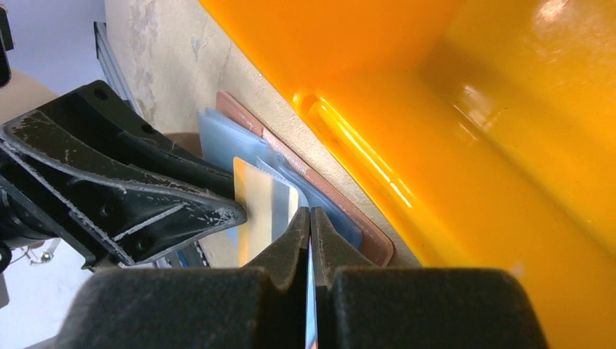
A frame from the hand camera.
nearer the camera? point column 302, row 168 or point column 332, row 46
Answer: point column 332, row 46
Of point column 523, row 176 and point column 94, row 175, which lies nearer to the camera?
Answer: point column 523, row 176
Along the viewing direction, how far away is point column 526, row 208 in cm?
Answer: 7.5
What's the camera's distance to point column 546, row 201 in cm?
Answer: 8.1
